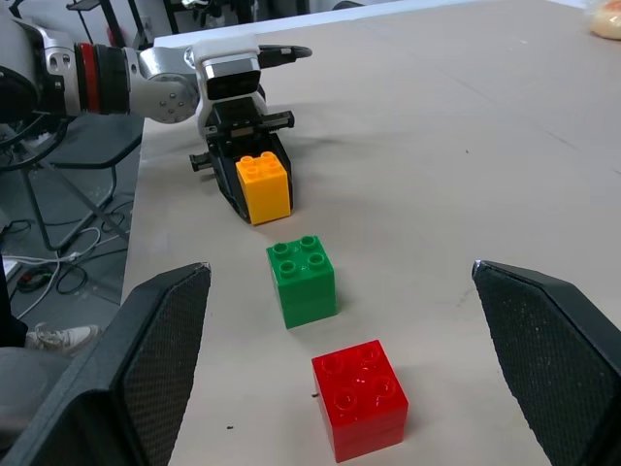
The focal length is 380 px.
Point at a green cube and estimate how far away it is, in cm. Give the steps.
Pixel: (303, 272)
Edges: (294, 242), (315, 319)
Apparent size = sqrt((315 - 294)^2 + (319 - 242)^2) = 80 px
Actual size ≈ 4.5 cm
Depth = focal length * actual size / apparent size = 380 * 4.5 / 80 = 21.4 cm
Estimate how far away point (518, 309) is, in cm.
8.1
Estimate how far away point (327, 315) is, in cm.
21.9
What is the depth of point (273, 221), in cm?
29.2
